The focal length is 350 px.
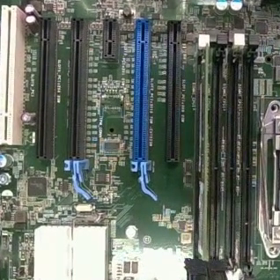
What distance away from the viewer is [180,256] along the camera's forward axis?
22.6cm

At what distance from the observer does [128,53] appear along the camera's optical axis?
233 mm

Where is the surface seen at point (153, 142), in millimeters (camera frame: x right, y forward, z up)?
(9, 230, -1)

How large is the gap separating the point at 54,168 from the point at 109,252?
6.5cm

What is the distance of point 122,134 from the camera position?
23.2 cm

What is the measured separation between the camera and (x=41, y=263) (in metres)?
0.22

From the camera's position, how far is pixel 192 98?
0.23 meters

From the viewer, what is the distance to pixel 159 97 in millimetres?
230

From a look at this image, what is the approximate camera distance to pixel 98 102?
23.4cm

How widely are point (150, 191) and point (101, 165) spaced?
36 millimetres

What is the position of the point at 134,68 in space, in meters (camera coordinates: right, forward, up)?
(-0.003, 0.232, 0.047)

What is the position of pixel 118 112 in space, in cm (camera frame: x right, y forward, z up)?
(-1.4, 23.3, 1.8)

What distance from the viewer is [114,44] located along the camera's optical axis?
225 mm

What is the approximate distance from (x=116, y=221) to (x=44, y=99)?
0.299 feet

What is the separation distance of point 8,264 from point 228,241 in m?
0.14

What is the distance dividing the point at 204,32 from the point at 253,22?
34 millimetres

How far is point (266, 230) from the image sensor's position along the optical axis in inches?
8.59
